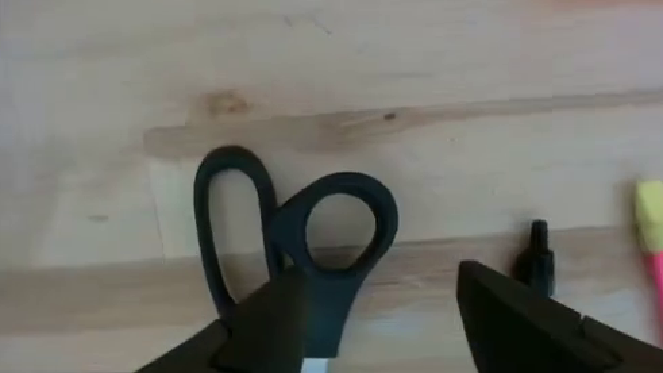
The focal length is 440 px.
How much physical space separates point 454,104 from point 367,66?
3.3 centimetres

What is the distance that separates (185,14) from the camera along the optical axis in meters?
0.155

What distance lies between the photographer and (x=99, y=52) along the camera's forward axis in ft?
0.524

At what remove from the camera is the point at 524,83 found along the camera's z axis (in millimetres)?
151

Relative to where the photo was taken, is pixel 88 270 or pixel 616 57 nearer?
pixel 616 57

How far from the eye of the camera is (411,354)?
0.169 metres

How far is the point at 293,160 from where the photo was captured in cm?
16.1

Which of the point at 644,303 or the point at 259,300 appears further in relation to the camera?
the point at 644,303

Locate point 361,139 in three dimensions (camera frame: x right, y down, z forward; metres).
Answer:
(0.011, -0.017, 0.158)

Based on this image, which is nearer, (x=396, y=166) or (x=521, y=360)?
(x=521, y=360)

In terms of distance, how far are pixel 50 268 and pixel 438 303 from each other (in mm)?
154

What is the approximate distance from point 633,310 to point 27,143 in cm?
23.8

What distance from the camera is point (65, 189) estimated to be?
0.169 m

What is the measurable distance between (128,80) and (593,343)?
0.529 ft

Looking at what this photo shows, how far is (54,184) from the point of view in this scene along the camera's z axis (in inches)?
6.65

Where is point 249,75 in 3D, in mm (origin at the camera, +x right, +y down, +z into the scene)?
(-29, -40, 157)

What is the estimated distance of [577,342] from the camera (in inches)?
2.48

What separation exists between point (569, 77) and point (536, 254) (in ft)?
0.208

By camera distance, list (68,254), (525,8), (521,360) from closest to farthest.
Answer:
1. (521,360)
2. (525,8)
3. (68,254)

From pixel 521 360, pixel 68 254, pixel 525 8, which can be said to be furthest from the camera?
pixel 68 254

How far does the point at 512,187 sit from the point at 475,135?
0.91 inches

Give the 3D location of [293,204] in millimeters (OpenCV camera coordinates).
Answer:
(-13, 6, 151)

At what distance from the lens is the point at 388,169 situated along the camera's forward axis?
159 mm
